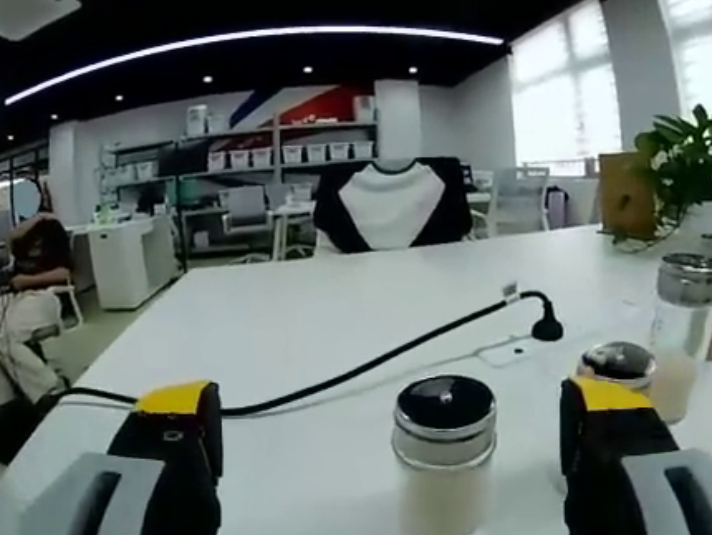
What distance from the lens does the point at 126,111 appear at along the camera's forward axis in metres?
4.160

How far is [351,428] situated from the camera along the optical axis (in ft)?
0.818

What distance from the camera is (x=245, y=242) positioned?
4676 mm

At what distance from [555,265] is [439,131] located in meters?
4.768

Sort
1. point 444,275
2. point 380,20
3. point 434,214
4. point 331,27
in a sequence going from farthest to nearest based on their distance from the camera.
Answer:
1. point 380,20
2. point 331,27
3. point 434,214
4. point 444,275

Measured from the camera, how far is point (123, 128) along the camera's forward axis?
13.718 ft

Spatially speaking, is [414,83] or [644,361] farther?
[414,83]

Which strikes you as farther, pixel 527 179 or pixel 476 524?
pixel 527 179

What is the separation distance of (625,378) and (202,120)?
5131 millimetres

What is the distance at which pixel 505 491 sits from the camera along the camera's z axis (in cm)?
16.5

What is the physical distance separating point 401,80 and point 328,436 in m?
5.272

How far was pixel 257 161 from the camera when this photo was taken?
4537 millimetres

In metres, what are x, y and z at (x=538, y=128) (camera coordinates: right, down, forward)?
(1.979, -1.495, 3.194)

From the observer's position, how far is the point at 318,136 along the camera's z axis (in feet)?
15.264

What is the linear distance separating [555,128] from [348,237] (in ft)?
10.078

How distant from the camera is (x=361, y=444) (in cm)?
23.0

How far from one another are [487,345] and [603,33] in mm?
3225

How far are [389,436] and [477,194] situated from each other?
2.754 metres

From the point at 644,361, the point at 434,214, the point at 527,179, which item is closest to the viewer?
the point at 644,361

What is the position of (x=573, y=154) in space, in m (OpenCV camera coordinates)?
(2.079, -1.052, 2.740)

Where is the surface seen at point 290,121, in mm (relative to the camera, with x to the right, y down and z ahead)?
(-980, -2063, 4642)

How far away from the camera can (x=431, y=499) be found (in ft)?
0.449

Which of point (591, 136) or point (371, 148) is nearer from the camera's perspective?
point (591, 136)
